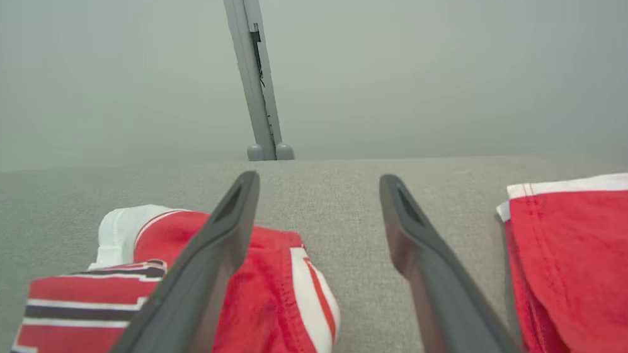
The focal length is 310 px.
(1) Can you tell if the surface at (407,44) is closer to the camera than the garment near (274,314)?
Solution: nope
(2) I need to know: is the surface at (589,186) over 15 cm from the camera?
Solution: yep
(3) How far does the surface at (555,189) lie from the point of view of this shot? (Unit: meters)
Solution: approximately 0.220 m
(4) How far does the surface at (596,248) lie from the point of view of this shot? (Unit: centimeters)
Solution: approximately 17.2 cm
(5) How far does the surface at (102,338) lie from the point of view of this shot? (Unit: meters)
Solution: approximately 0.108 m
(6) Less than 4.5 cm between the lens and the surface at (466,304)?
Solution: nope
